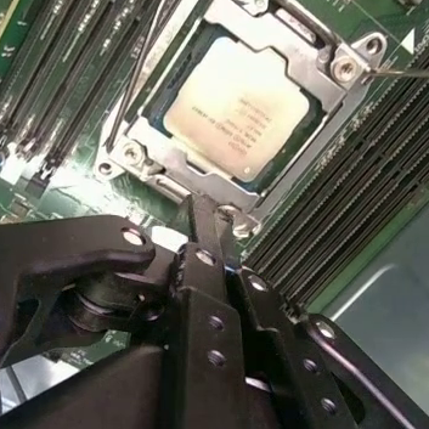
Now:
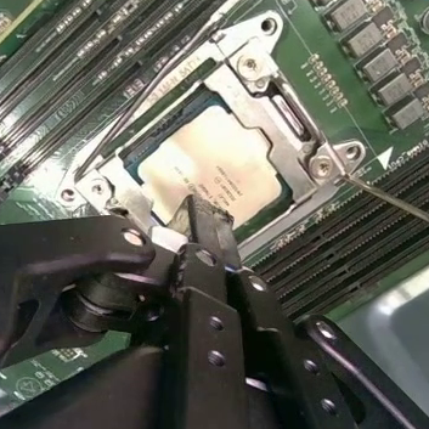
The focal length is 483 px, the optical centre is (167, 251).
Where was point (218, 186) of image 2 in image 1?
[245, 118]
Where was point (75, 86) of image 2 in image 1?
[85, 61]
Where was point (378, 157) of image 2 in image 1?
[402, 43]
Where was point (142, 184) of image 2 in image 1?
[172, 136]
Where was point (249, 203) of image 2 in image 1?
[280, 127]
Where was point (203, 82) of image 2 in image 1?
[203, 18]
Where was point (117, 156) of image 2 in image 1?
[140, 116]
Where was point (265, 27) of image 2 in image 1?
out of view
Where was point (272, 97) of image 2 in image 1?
[275, 13]
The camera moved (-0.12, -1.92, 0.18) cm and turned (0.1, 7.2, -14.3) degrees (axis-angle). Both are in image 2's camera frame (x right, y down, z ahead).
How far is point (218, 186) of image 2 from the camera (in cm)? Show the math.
In image 1: (245, 118)
Lens distortion: small
Without the rotation = (245, 118) rotated by (-0.1, -7.2, 14.3) degrees = (214, 137)
Disparity in y = 137 - 186 = -49 px
Pixels from centre = 137 - 251 = -114 px
Depth = (focal length · move down - pixels from centre · move ahead) / disparity = (483 · (-1.92) - (-114) · 0.18) / (-49) = (-927.36 - (-20.52)) / (-49) = -906.84 / (-49) = 18.5 cm
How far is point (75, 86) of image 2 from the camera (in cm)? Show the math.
In image 1: (85, 61)
Lens distortion: small
Without the rotation = (85, 61) rotated by (-0.1, -7.2, 14.3) degrees = (73, 35)
Disparity in y = 35 - 86 = -51 px
Pixels from centre = 35 - 251 = -216 px
Depth = (focal length · move down - pixels from centre · move ahead) / disparity = (483 · (-1.92) - (-216) · 0.18) / (-51) = (-927.36 - (-38.88)) / (-51) = -888.48 / (-51) = 17.4 cm
